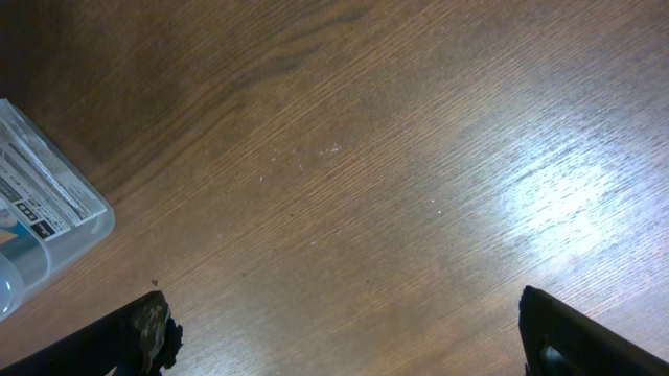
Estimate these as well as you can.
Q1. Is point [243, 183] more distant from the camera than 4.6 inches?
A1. Yes.

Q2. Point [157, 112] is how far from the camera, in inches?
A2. 9 inches.

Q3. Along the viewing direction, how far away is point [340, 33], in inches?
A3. 8 inches.

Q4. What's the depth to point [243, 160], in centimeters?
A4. 24 centimeters.

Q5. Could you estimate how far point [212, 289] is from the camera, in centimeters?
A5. 27 centimeters.

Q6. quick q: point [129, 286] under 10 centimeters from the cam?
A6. No.

